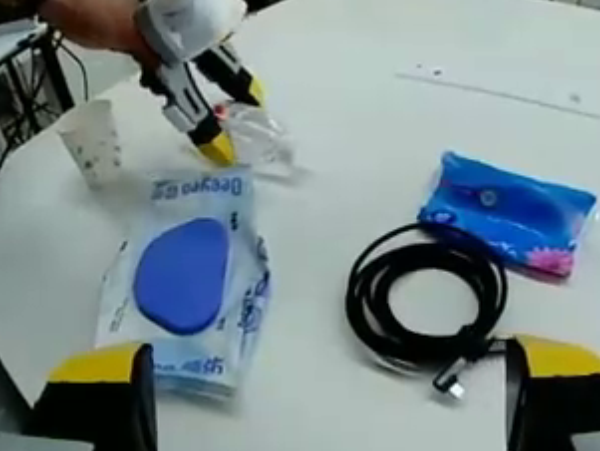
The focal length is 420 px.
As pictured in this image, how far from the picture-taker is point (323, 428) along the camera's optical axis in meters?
0.218

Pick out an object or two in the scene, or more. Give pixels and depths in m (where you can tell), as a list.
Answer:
- blue tissue packet [511, 214]: 0.292 m
- paper cup [98, 140]: 0.397 m
- blue-and-white wipes pack [182, 286]: 0.300 m
- black cable coil [427, 296]

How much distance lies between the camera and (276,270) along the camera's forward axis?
1.026 ft

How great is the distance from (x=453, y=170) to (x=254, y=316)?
0.185m

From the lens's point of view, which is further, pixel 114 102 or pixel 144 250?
pixel 114 102

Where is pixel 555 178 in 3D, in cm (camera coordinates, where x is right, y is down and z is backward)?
(23.5, -3.7, -33.7)

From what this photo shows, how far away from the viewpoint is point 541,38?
59.7cm

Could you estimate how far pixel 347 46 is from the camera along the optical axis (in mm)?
639

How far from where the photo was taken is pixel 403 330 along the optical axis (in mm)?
246

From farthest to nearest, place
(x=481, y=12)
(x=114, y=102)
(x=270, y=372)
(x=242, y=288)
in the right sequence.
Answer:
(x=481, y=12), (x=114, y=102), (x=242, y=288), (x=270, y=372)

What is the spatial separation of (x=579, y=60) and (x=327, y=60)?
0.406 metres

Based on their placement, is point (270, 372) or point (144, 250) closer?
point (270, 372)

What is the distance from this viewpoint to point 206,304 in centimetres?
28.6

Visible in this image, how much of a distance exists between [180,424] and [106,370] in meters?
0.163

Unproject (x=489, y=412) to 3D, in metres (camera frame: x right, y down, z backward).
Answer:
(0.104, 0.109, -0.205)

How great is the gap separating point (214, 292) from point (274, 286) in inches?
1.69

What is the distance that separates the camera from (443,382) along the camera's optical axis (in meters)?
0.217

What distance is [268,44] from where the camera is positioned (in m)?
0.692
